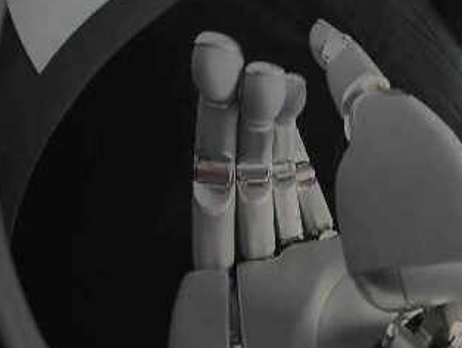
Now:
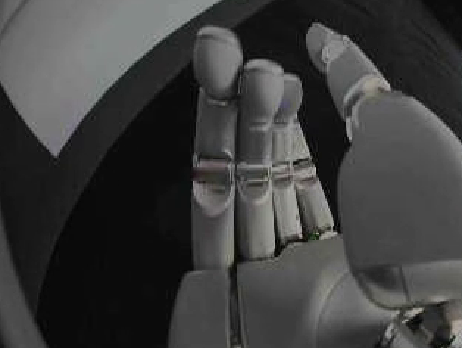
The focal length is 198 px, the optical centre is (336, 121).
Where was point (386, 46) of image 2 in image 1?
[381, 25]
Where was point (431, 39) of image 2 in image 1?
[428, 25]
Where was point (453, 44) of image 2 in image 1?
[449, 35]
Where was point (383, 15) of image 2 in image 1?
out of view
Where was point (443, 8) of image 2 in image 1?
out of view
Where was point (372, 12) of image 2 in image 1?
out of view
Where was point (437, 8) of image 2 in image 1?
out of view
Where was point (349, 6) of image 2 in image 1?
out of view
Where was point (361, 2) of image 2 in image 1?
out of view
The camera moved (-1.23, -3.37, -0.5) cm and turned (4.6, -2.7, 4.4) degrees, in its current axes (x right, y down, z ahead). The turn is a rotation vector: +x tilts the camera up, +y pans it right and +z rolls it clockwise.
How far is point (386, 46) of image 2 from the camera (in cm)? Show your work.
In image 1: (381, 25)
Lens distortion: too large to triangulate
Depth: about 134.2 cm
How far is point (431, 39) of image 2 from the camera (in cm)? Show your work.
In image 1: (428, 25)
Lens distortion: too large to triangulate
Depth: about 191.7 cm
